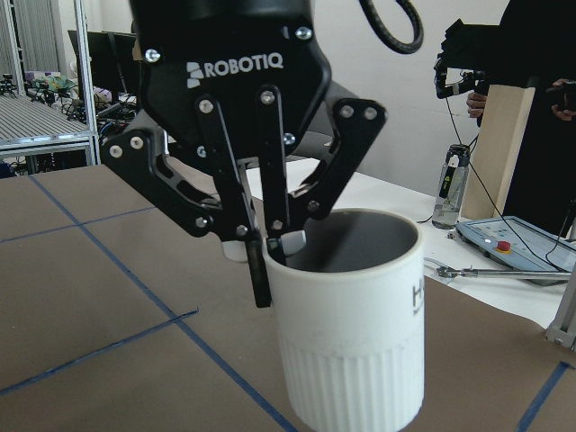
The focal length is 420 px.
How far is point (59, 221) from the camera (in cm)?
85.6
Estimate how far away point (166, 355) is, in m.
0.521
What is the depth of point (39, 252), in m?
0.738
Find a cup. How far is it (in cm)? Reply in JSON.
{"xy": [348, 292], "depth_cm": 18.4}
